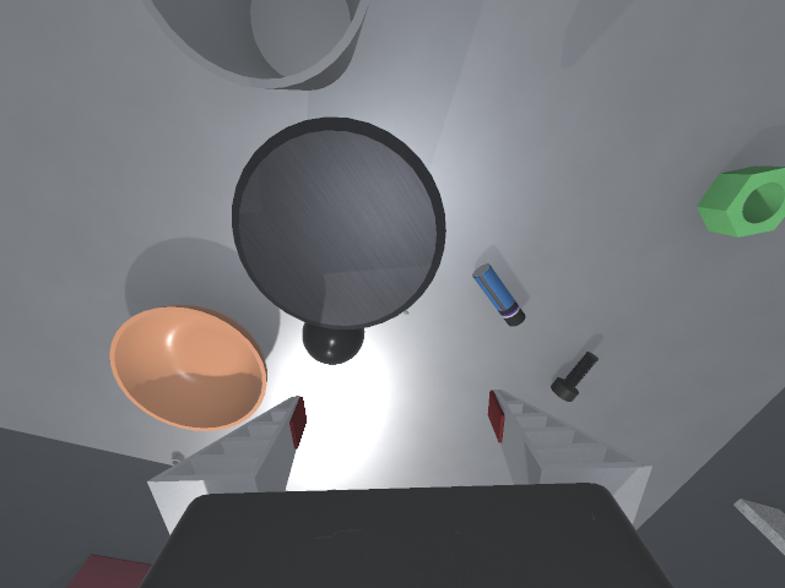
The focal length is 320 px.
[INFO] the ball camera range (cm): 20.1
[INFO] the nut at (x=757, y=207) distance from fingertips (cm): 27.0
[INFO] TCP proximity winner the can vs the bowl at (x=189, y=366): can
